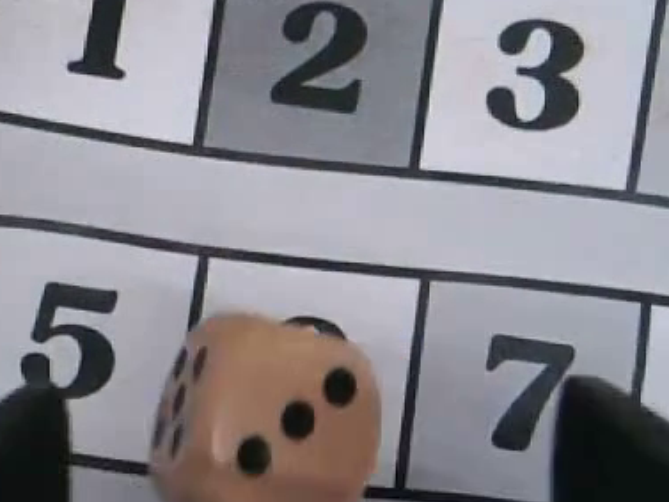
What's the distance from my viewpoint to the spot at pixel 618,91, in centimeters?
The camera is 18.8 centimeters from the spot at pixel 618,91.

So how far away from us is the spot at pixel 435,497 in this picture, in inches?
Estimated at 7.1 inches.

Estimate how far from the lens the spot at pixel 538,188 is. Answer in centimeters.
Approximately 18.6 centimeters.

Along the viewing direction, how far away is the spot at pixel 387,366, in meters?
That's 0.181 meters.

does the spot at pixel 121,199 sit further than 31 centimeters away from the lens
No

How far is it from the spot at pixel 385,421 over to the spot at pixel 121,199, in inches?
2.8 inches or so.

